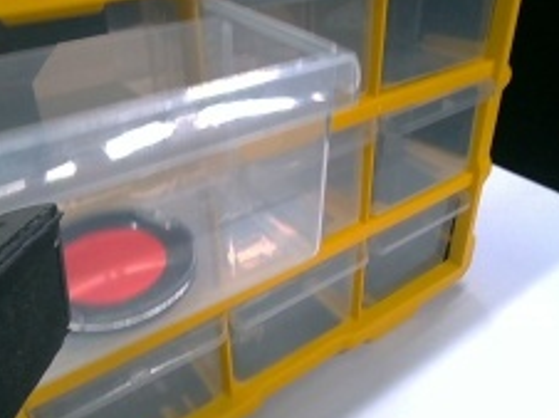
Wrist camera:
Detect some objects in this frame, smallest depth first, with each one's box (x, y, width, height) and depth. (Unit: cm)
clear plastic drawer: [324, 124, 47, 111]; 35.2 cm
clear plastic drawer: [230, 247, 134, 134]; 38.3 cm
clear plastic drawer: [371, 84, 119, 129]; 39.0 cm
clear plastic drawer: [364, 193, 106, 114]; 45.3 cm

